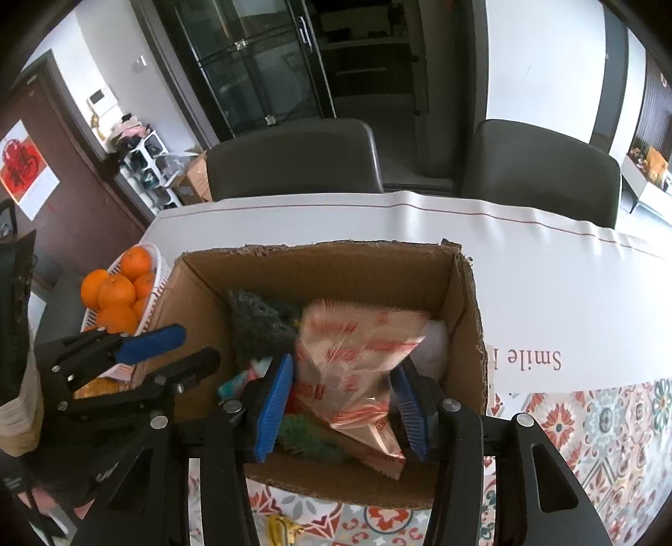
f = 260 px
Is the spot at pixel <354, 185> farther from the camera than the spot at pixel <403, 276>? Reply YES or NO.
Answer: YES
How far do you reckon the spot at pixel <137, 269> is from the spot at pixel <186, 239>, in centimetres?
Answer: 14.2
The spot at pixel <489, 452> — depth, in centimetres?
Answer: 6.2
How much farther from the viewer is the spot at pixel <137, 269> than the spot at pixel <513, 371>, in centimetres?
Answer: 12.0
How distant is the spot at pixel <328, 112> from the spot at pixel <513, 371>, in centimetres?
Answer: 133.6
does the camera sit more than 150 centimeters from the spot at pixel <328, 112>
Reply YES or NO.
Answer: NO
Range to the spot at pixel <186, 239>, in centimetres?
Answer: 46.9
